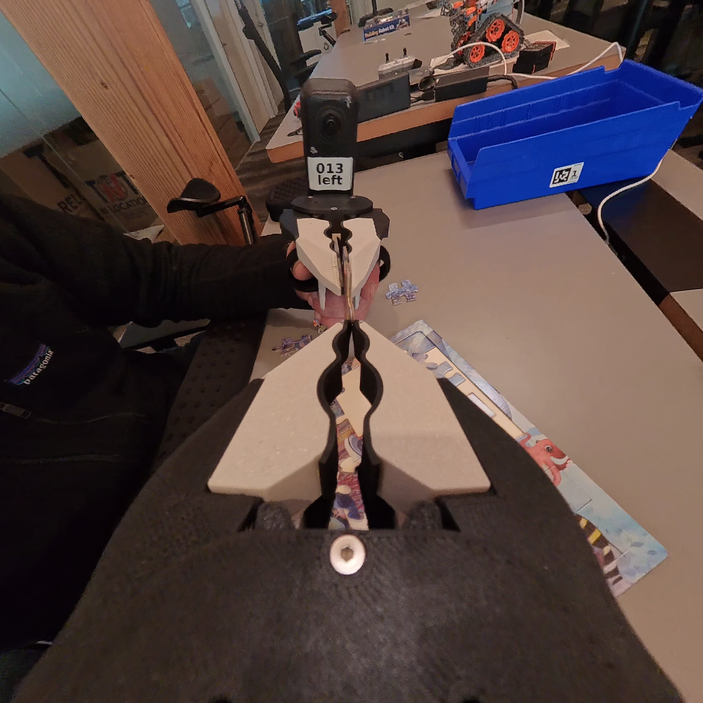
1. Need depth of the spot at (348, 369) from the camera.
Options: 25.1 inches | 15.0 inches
15.0 inches
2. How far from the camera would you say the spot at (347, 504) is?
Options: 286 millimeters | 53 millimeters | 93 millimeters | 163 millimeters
286 millimeters
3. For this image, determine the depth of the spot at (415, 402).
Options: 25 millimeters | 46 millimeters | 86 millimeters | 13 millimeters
86 millimeters
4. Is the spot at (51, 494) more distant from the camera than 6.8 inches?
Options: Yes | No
Yes
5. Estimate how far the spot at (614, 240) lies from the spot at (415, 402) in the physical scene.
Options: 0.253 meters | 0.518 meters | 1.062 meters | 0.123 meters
0.518 meters
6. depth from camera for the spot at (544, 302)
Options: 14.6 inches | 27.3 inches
14.6 inches
